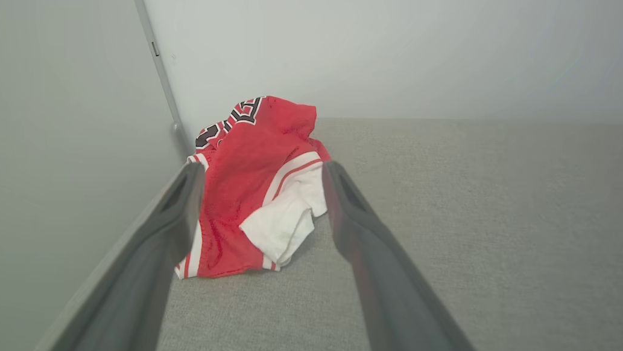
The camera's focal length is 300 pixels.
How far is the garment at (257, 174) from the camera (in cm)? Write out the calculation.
Actual span: about 18.3 cm
Endpoints: (247, 269), (267, 96)
Span in the image = sqrt((267 - 247)^2 + (269 - 96)^2) = 174 px
Depth = focal length * actual span / span in the image = 300 * 18.3 / 174 = 31.6 cm
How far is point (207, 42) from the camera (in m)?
0.724
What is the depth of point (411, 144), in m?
0.401
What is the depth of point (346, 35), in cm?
62.6
